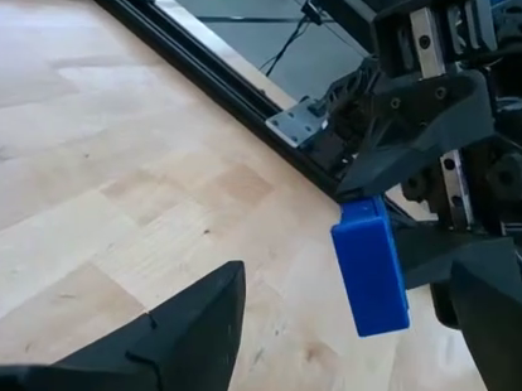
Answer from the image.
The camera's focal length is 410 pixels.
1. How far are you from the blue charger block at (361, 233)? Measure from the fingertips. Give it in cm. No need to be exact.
1
